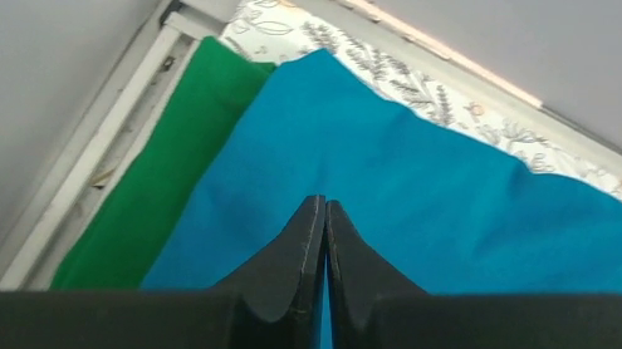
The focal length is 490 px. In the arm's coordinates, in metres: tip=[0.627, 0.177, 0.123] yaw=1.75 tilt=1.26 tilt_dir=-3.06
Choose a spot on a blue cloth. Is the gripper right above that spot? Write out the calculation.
Blue cloth: at (452, 209)
Where the gripper would land: (322, 209)
Error right in the picture ≈ 0.071 m
Error up in the picture ≈ 0.016 m
Picture right, in the arm's axes = (cos(yaw), sin(yaw)) = (cos(1.75), sin(1.75)) = (-0.178, 0.984)
Picture up, in the arm's axes = (-sin(yaw), cos(yaw)) = (-0.984, -0.178)
Move = error right × picture right + error up × picture up = 0.071 × (-0.178, 0.984) + 0.016 × (-0.984, -0.178) = (-0.028, 0.067) m
Target = tip + move = (0.627, 0.177) + (-0.028, 0.067) = (0.599, 0.244) m
Distance to move = √((-0.028)² + 0.067²) = 0.073 m
Lined up (within 0.02 m)? 0.073 ≥ 0.02, so no
